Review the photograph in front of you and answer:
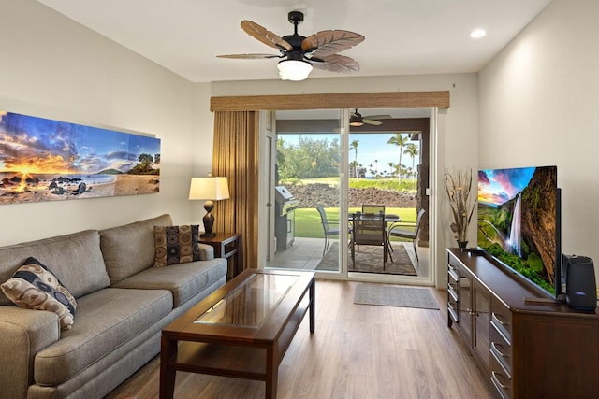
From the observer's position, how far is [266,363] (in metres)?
1.87

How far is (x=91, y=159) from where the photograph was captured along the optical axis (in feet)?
10.3

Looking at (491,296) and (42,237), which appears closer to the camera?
(491,296)

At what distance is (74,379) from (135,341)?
51 cm

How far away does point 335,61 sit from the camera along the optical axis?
9.23ft

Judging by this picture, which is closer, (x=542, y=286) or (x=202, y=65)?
(x=542, y=286)

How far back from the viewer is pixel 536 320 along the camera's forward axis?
1767 millimetres

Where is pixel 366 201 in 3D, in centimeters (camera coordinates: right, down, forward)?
(128, 4, 663)

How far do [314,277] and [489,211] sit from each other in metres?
1.59

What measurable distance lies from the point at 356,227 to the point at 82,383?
4052 mm

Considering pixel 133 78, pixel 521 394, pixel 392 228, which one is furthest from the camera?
pixel 392 228

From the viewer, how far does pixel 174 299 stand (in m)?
2.84

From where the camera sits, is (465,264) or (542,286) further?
(465,264)

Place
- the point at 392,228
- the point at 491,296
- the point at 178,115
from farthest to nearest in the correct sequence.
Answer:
the point at 392,228, the point at 178,115, the point at 491,296

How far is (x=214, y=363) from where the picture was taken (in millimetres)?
1969

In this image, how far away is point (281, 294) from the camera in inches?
102

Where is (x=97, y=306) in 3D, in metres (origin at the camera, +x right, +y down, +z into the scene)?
(-1.38, 0.73, 2.37)

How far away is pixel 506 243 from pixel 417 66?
241 cm

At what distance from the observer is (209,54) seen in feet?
12.3

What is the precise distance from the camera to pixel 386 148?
669cm

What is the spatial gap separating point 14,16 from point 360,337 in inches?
142

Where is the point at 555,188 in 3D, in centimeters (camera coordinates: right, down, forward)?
(138, -6, 187)

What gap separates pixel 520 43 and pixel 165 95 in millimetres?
3815
